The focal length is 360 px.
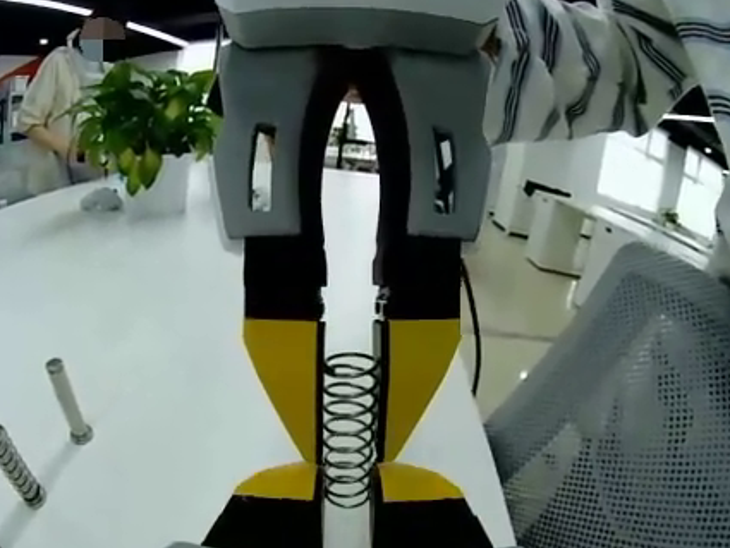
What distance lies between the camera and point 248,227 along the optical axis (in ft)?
0.306

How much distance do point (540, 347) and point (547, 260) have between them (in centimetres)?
154.1

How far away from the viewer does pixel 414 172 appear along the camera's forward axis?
0.098m

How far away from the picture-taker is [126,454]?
0.537ft

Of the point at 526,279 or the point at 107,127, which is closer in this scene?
the point at 107,127

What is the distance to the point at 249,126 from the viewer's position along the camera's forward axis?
0.093 m

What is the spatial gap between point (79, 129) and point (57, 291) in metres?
0.438

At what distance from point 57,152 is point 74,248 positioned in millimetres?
959

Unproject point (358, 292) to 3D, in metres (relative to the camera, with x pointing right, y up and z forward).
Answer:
(-0.008, -0.022, 0.426)

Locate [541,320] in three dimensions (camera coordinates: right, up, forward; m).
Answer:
(1.256, -0.314, 2.345)

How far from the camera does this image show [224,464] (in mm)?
178

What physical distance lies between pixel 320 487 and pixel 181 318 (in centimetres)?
28.8

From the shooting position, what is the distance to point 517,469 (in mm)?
213

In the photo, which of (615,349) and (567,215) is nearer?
(615,349)

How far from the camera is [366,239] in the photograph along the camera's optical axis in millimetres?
644

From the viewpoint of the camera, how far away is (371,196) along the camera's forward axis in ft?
3.619

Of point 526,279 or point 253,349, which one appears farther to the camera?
point 526,279

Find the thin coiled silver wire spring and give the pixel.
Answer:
[349,421]
